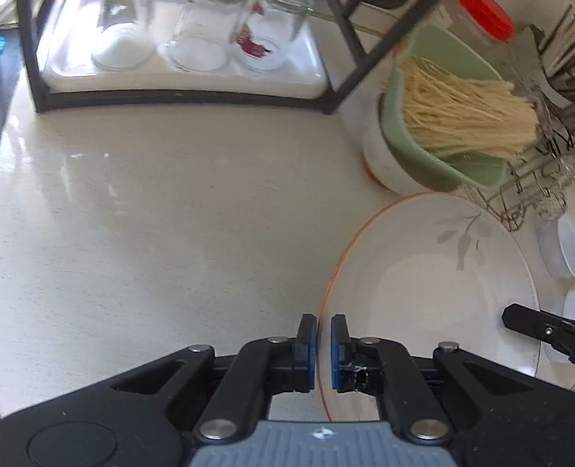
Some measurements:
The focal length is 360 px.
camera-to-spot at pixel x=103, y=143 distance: 25.6 centimeters
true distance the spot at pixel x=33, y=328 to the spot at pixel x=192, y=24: 28.6 centimeters
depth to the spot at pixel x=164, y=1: 29.8 centimeters
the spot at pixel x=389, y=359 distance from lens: 9.2 centimeters
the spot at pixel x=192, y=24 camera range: 28.6 centimeters
